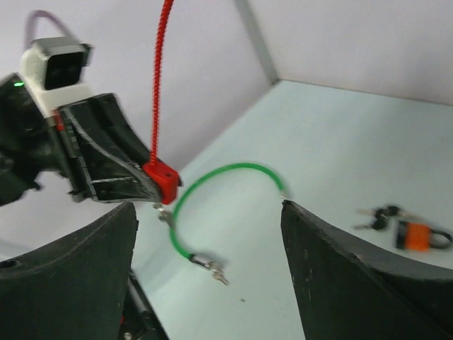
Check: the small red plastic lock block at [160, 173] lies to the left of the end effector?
Yep
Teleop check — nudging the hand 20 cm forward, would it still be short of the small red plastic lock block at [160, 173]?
Nope
